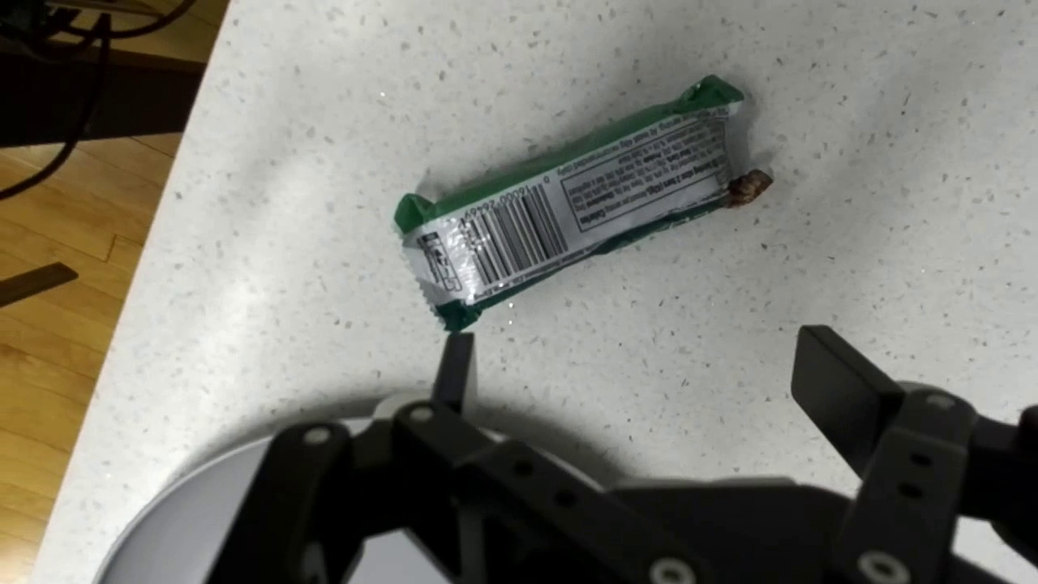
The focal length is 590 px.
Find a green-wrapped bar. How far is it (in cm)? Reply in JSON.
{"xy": [576, 199], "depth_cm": 19.9}
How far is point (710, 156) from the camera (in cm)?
20.3
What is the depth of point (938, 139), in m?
0.228
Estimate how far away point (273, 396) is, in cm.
24.0
